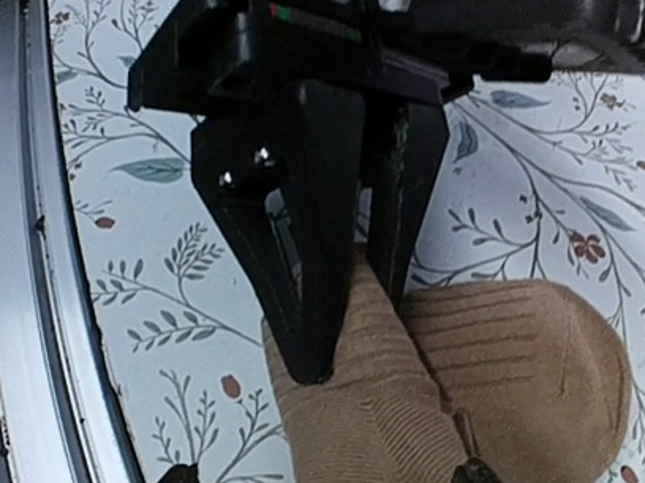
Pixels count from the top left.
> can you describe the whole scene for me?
a black gripper reaches down from the top and is pinching some brown ribbed fabric that looks like a sock. it's over a white surface printed with leafy branches and small red flowers. a shiny silver edge runs down the left side.
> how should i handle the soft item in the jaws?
keep a gentle but firm pinch on the fabric and lift slowly so it doesn't slip or snag.
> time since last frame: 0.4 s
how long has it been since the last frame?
0.4 s
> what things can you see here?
a black gripper, brown ribbed fabric, a floral surface, a metallic edge
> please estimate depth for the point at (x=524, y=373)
Approximately 0.154 m.
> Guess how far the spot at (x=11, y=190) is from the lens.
Roughly 0.215 m from the viewpoint.
